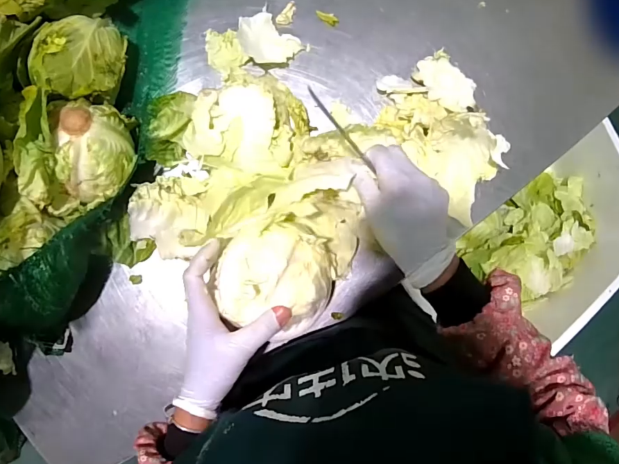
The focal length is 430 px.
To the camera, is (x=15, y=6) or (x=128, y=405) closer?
(x=15, y=6)

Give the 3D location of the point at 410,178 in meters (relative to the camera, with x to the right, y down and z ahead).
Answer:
(0.086, -0.046, 0.356)

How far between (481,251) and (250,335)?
65.9 cm

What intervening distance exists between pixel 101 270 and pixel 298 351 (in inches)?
10.19

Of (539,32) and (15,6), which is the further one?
(539,32)

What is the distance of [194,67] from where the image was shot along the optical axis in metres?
0.475

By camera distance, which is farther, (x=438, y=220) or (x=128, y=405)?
(x=128, y=405)

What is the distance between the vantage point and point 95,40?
37.9cm

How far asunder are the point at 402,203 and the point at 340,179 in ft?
0.202

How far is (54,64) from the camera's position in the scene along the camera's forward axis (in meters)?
0.366

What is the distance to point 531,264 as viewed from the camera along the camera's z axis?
81.6 centimetres

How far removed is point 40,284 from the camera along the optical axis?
0.357 meters

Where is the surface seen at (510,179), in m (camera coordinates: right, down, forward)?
(0.255, -0.068, 0.494)

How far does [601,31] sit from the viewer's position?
1.568 feet

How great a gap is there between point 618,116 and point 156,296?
1.702 metres

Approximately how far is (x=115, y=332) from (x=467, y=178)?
0.470m

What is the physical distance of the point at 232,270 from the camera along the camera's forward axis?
1.229ft

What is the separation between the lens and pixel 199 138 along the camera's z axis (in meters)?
0.431

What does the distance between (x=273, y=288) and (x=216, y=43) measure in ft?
1.001

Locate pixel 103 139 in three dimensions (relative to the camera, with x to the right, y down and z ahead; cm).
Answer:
(-20.3, -9.2, 37.8)

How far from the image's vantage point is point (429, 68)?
1.569ft
